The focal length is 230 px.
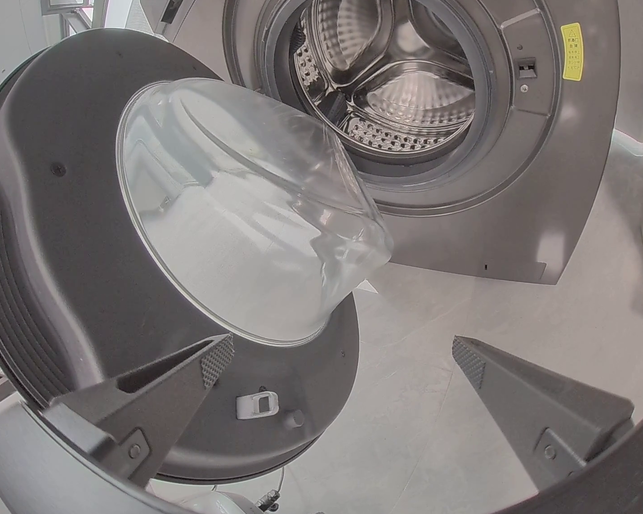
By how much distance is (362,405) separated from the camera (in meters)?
0.509

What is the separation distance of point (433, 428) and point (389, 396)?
12.0cm

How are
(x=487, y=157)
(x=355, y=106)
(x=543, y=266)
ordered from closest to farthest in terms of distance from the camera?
(x=487, y=157) → (x=543, y=266) → (x=355, y=106)

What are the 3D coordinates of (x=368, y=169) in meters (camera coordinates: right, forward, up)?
(0.085, 0.404, 0.159)

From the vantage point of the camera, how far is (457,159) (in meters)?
0.268

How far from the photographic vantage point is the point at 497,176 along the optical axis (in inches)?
10.09

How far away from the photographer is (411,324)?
1.811ft

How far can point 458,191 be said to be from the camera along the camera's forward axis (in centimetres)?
31.7

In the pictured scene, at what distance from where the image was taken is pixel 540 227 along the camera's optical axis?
277mm

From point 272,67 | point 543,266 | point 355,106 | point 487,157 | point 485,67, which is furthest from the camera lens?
point 355,106

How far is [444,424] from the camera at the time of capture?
394 millimetres

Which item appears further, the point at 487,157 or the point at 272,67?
the point at 272,67

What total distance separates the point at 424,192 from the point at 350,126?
311 millimetres

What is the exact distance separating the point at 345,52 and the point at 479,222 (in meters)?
0.508

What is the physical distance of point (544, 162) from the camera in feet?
0.637

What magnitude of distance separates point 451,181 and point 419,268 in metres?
0.347

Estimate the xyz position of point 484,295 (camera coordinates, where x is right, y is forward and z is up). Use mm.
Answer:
(379, 481, -103)

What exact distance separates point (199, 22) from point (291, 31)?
0.534 ft

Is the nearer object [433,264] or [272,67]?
[272,67]

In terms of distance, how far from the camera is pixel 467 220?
0.354 meters

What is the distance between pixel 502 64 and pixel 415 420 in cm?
61.1

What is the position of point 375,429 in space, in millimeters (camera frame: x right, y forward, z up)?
(112, 463, -391)
